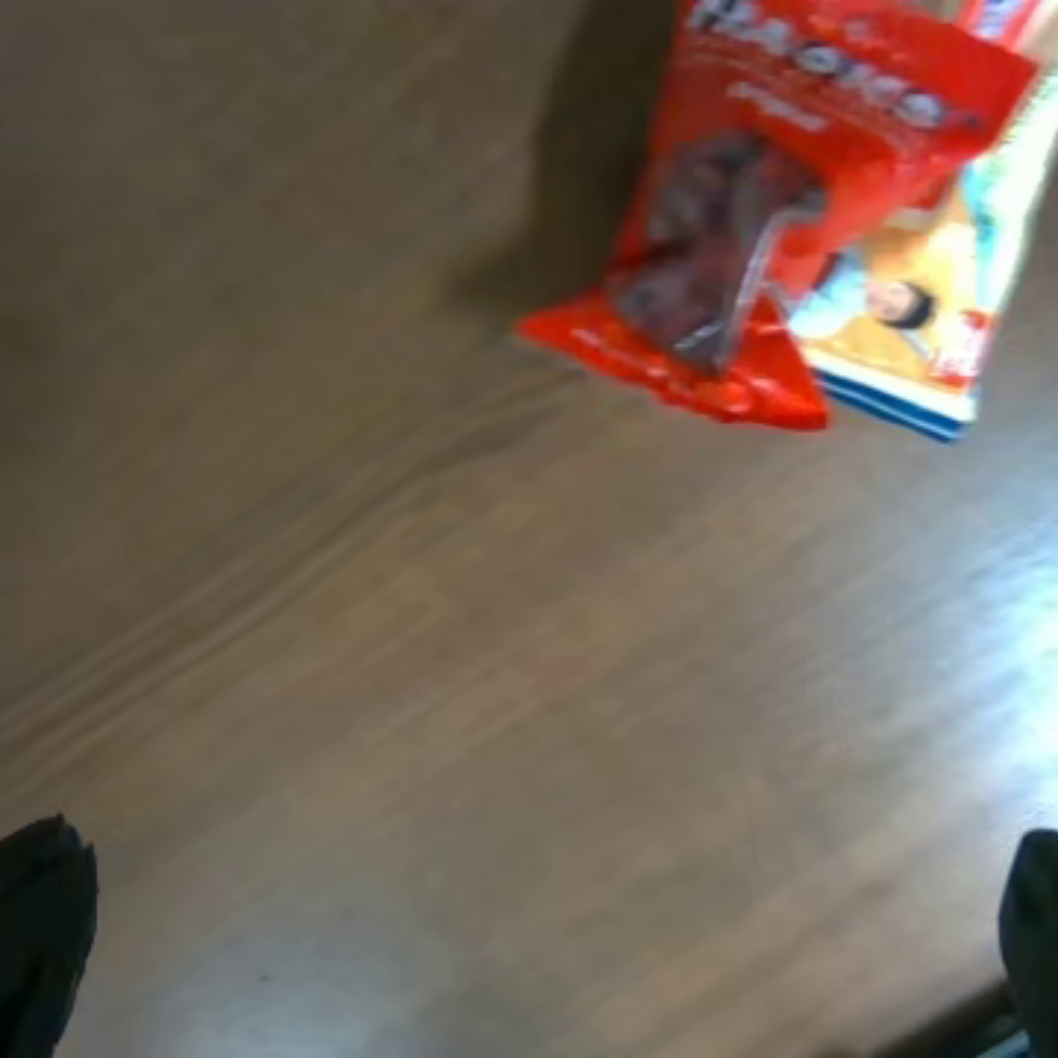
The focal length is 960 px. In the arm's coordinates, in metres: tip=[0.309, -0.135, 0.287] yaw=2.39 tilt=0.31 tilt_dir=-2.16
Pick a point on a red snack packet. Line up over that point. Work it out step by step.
Red snack packet: at (836, 98)
Going straight down, the gripper lands at: (585, 520)
Error right in the image ≈ 0.076 m
Error up in the image ≈ 0.142 m
Image right, in the arm's axes = (cos(yaw), sin(yaw)) = (cos(2.39), sin(2.39)) = (-0.731, 0.683)
Image up, in the arm's axes = (-sin(yaw), cos(yaw)) = (-0.683, -0.731)
Move = error right × image right + error up × image up = 0.076 × (-0.731, 0.683) + 0.142 × (-0.683, -0.731) = (-0.153, -0.052) m
New position = tip + move = (0.309, -0.135) + (-0.153, -0.052) = (0.156, -0.187) m
Length of the move = √((-0.153)² + (-0.052)²) = 0.162 m
Already lined up (within 0.02 m)? 0.162 ≥ 0.02, so no
